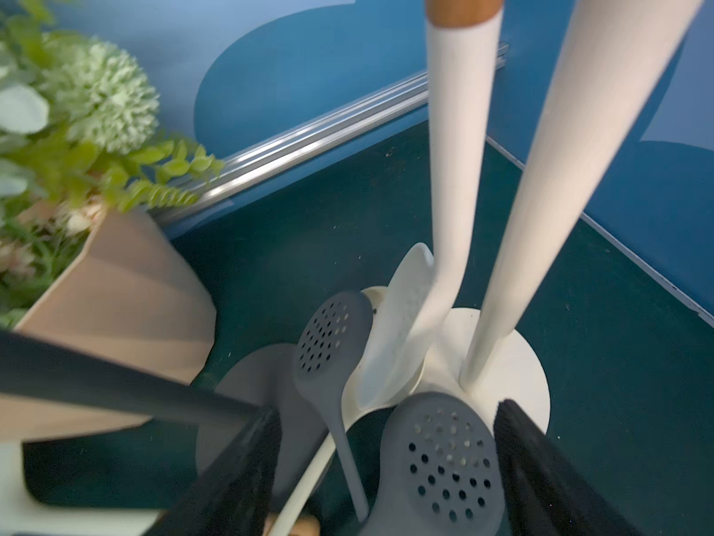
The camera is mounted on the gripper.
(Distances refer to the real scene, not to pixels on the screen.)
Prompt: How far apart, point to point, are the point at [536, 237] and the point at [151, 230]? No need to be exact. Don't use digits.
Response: Twenty-nine centimetres

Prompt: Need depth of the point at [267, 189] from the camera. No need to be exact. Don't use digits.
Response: Forty-six centimetres

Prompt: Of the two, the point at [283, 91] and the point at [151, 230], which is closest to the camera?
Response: The point at [151, 230]

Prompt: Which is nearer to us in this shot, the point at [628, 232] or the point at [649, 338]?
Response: The point at [649, 338]

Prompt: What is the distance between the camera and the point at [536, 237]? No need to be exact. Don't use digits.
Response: Ten centimetres

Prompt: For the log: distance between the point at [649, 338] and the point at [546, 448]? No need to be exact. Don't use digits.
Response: Thirty-two centimetres

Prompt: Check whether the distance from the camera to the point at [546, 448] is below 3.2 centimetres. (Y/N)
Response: N

